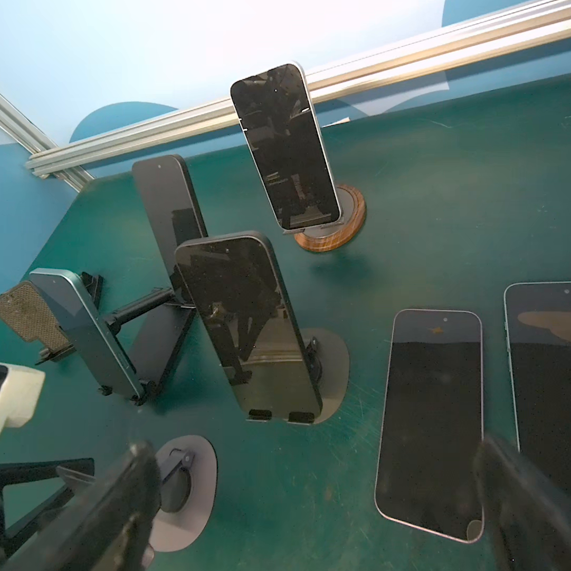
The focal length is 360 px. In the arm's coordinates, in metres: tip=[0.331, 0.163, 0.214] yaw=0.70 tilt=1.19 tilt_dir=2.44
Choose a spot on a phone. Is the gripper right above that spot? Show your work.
Phone: at (432, 421)
Going straight down, the gripper lands at: (422, 519)
Offset right in the image ≈ 0.019 m
Offset up in the image ≈ 0.056 m
Image right, in the arm's axes = (cos(yaw), sin(yaw)) = (cos(0.70), sin(0.70)) = (0.765, 0.644)
Image up, in the arm's axes = (-sin(yaw), cos(yaw)) = (-0.644, 0.765)
Move = offset right × image right + offset up × image up = 0.019 × (0.765, 0.644) + 0.056 × (-0.644, 0.765) = (-0.022, 0.055) m
Target = tip + move = (0.331, 0.163) + (-0.022, 0.055) = (0.309, 0.218) m
Distance to move = √((-0.022)² + 0.055²) = 0.059 m
Lined up (within 0.02 m)? 0.059 ≥ 0.02, so no
